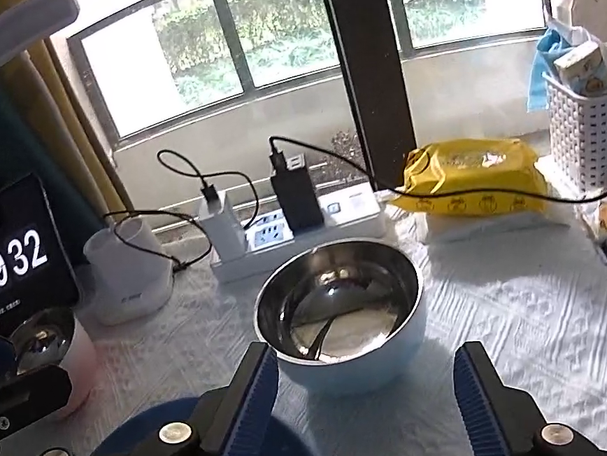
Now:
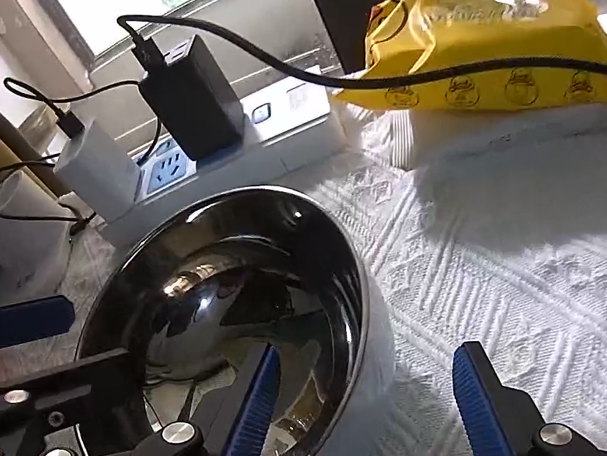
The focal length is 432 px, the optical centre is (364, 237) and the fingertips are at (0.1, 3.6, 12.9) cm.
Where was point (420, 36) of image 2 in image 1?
[437, 173]
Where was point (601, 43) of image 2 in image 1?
[532, 180]
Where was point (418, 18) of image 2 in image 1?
[436, 162]
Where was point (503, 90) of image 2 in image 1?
[478, 203]
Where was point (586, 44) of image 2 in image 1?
[524, 180]
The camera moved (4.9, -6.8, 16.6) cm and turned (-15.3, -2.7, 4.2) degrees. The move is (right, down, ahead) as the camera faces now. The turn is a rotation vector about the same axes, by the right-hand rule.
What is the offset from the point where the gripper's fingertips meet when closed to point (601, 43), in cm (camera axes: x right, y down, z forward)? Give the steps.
Same point in image 1: (532, 180)
Lens distortion: too large to triangulate
Depth: about 16.2 cm
Right of the camera: about 10.9 cm
Down from the camera: about -8.9 cm
Offset = (right, down, depth) - fingertips = (10.9, -8.9, 16.2) - (0.1, 3.6, 12.9) = (10.8, -12.5, 3.3) cm
Would the fingertips close on that exact spot? no
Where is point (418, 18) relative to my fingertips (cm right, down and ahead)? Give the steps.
Same point in image 1: (436, 162)
Lens distortion: too large to triangulate
Depth: about 19.6 cm
Right of the camera: about 2.7 cm
Down from the camera: about -11.0 cm
Offset = (right, down, depth) - fingertips = (2.7, -11.0, 19.6) - (0.1, 3.6, 12.9) = (2.6, -14.6, 6.7) cm
Would the fingertips close on that exact spot? no
